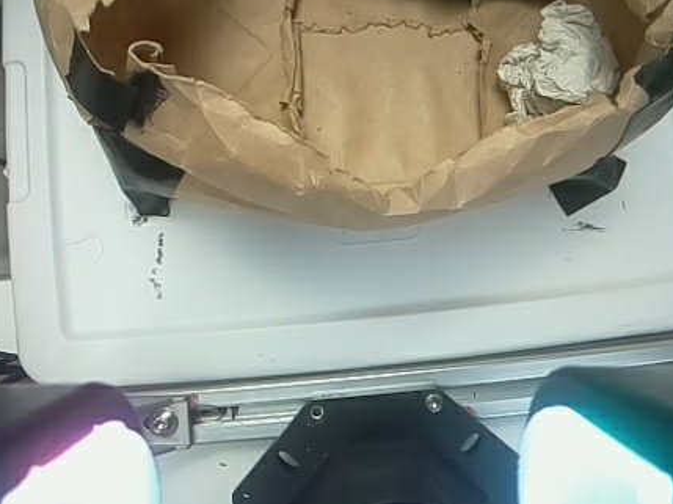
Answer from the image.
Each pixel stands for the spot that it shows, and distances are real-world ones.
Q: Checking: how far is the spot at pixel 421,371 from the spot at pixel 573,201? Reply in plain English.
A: Going straight from the spot at pixel 421,371 to the spot at pixel 573,201 covers 120 mm.
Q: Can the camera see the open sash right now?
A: No
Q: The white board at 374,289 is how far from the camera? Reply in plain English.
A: Along the camera's viewing axis, the white board at 374,289 is 281 mm out.
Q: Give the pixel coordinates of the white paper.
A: 559,57
